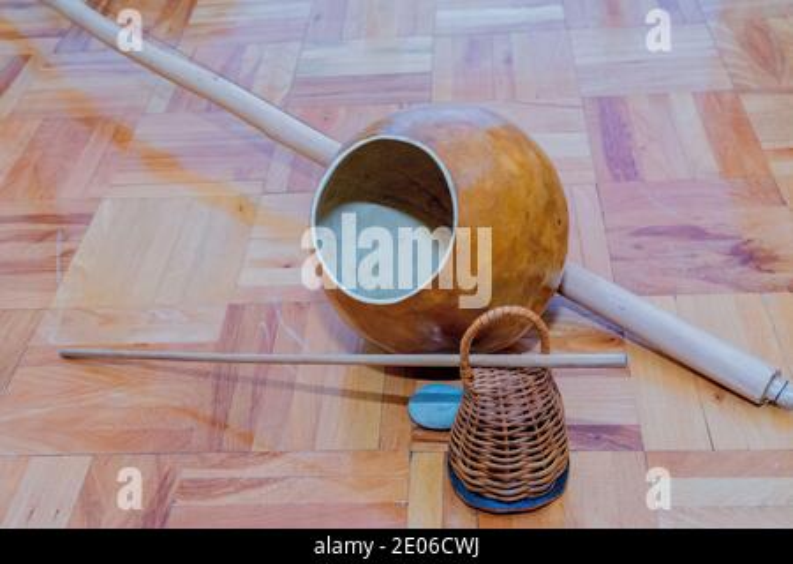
How far off is the caxixi woven handle at pixel (490, 321) from the thin wooden drumstick at pixel (376, 360)?
A. 2.9 cm
B. 24.4 cm
C. 5.9 cm
D. 12.0 cm
D
Distance from camera to the thin wooden drumstick at pixel (376, 360): does it exceed 52 cm?
A. No
B. Yes
B
I want to know how far the spot at (446, 337) is from the wicker caxixi rattle at pixel (508, 429).
A. 22.9 cm
B. 10.6 cm
C. 33.5 cm
D. 15.6 cm
B
The spot at (635, 200) and the caxixi woven handle at pixel (490, 321): which is further from the camera?
A. the spot at (635, 200)
B. the caxixi woven handle at pixel (490, 321)
A
Quick one: the spot at (258, 50) or the wicker caxixi rattle at pixel (508, 429), which is farther out from the camera?
A. the wicker caxixi rattle at pixel (508, 429)
B. the spot at (258, 50)
B
Determine whether the spot at (446, 337) is located at a distance greater than 200 cm from the camera.
A. Yes
B. No
B
Compute the depth of the spot at (621, 159) in camera coordinates.
A. 142.6 cm
B. 387.3 cm
C. 86.5 cm
D. 235.0 cm
A
